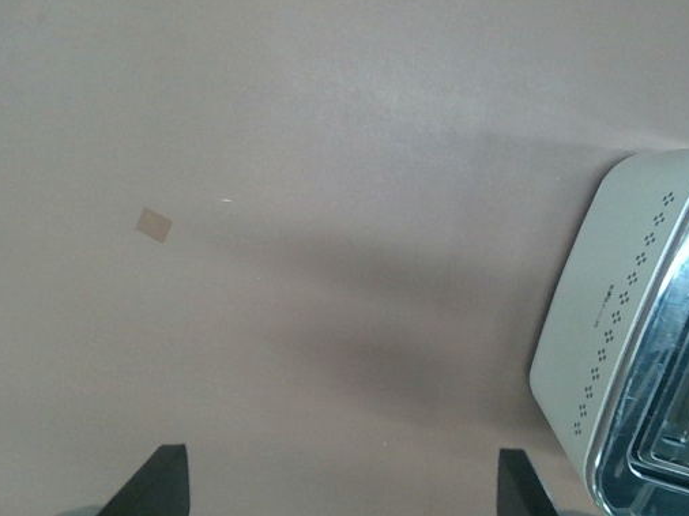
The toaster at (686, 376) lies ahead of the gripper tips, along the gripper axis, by 14 centimeters.
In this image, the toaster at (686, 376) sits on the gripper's right.
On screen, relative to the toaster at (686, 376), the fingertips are lower.
